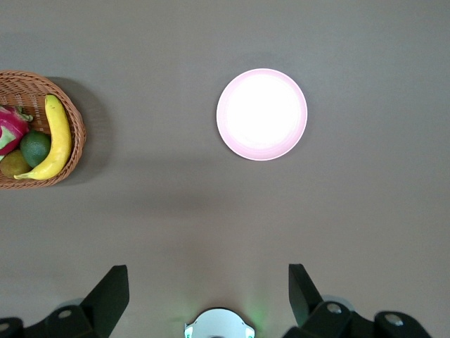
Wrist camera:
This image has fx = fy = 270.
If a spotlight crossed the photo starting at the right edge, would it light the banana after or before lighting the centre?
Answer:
After.
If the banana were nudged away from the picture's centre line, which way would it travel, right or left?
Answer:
Left.
